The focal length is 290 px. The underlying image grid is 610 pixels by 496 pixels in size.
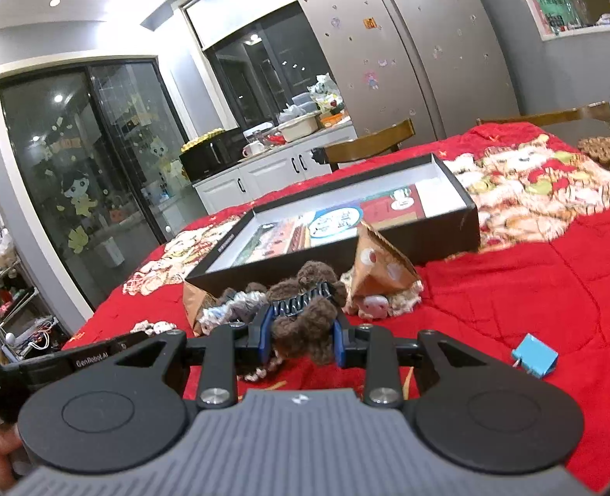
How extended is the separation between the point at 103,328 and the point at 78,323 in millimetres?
1201

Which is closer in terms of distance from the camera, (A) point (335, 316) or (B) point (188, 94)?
(A) point (335, 316)

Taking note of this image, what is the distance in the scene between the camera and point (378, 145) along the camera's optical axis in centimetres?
114.0

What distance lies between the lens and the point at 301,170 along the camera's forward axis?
194.7 cm

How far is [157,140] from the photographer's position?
207.5 cm

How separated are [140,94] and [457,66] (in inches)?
93.32

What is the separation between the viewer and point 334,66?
124.4 centimetres

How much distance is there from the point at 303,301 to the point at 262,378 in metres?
0.091

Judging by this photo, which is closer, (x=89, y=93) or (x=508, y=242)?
(x=508, y=242)

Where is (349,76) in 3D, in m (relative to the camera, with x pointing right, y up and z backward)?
(0.227, 0.859, -1.258)

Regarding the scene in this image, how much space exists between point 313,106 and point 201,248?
1.806 meters

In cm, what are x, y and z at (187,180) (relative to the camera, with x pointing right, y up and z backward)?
(-102.8, 58.5, -233.1)

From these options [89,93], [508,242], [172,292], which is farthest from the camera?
[89,93]

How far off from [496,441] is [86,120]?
228.3 cm

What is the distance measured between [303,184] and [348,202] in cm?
27.0

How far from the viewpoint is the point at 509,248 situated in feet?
0.667

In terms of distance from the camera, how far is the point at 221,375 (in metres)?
0.065

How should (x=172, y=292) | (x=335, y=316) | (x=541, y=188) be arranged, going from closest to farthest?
(x=335, y=316)
(x=541, y=188)
(x=172, y=292)

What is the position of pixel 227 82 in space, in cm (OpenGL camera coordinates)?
(-68.9, 147.5, -221.4)

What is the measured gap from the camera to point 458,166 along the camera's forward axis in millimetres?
405

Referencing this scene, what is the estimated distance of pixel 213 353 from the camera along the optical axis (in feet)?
0.247

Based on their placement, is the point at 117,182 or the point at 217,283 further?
the point at 117,182

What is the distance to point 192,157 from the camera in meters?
2.114
